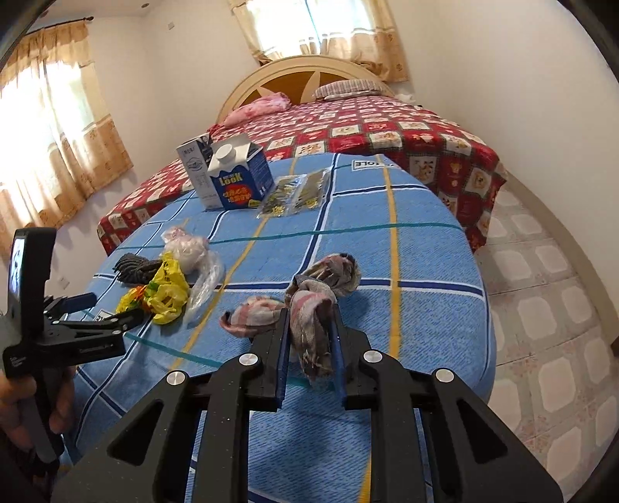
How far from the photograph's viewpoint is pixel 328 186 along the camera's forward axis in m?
0.321

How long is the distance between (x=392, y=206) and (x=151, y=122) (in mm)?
2864

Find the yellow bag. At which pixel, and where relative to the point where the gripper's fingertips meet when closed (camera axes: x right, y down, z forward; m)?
[166,294], offset (-0.131, 0.002, 0.065)

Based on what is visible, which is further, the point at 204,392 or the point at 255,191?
the point at 255,191

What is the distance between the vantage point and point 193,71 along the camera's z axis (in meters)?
1.934

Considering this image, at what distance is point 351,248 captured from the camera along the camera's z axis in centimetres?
21.4

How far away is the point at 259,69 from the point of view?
1.901 m

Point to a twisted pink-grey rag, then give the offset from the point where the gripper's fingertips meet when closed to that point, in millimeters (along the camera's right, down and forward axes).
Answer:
(313, 329), offset (2, -3, -28)

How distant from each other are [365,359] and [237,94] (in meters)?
2.789

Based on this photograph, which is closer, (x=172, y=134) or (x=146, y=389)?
(x=146, y=389)

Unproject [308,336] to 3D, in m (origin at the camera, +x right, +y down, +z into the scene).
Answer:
(0.001, 0.036, 0.100)

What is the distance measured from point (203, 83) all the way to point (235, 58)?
482 millimetres

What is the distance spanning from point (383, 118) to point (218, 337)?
0.754 meters

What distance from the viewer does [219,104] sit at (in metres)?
2.214

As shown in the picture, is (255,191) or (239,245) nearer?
(239,245)

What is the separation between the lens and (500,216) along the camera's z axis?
3.362ft

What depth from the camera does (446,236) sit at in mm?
189

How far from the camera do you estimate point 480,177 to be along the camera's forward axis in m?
0.486

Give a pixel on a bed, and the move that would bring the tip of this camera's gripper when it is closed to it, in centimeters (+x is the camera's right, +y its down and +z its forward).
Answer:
[387, 124], offset (22.6, -39.9, 44.2)

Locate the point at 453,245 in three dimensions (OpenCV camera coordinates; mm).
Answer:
(128, -7, 179)
